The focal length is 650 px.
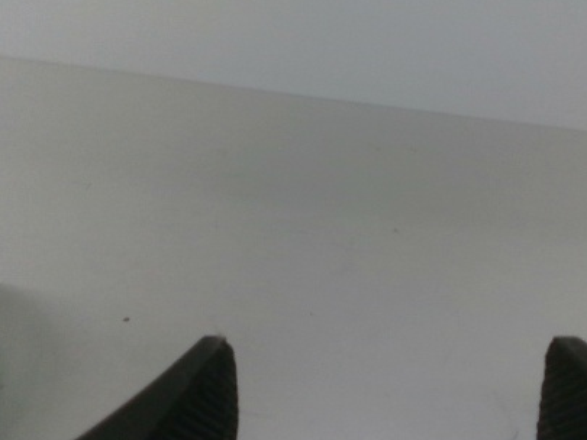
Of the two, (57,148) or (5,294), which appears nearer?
(5,294)

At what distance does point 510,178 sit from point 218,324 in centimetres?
27.8

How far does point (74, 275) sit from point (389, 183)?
233 millimetres

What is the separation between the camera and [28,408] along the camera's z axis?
0.326 m

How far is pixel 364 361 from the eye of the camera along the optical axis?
1.134ft

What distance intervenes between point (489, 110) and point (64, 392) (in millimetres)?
451

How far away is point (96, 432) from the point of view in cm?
8.5

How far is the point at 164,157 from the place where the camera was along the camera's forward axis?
0.525 meters

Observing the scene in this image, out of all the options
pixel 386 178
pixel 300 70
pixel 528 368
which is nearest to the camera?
pixel 528 368

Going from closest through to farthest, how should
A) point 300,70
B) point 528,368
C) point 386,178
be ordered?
point 528,368
point 386,178
point 300,70

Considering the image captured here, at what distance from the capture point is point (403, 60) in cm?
60.7

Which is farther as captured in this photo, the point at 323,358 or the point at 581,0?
the point at 581,0

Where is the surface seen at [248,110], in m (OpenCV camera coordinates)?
(-0.041, -0.100, 0.602)

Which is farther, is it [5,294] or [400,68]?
[400,68]

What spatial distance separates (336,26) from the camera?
60.5cm

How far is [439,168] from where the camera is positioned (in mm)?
525

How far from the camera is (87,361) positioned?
350mm

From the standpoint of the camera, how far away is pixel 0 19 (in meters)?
0.681

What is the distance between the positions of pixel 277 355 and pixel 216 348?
0.806ft

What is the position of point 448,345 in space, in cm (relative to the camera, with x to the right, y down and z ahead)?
(8.5, 6.9, 35.7)

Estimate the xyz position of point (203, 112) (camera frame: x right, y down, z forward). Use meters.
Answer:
(-0.080, -0.097, 0.596)

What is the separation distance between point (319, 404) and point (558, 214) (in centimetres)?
25.7

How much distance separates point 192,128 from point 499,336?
12.72 inches
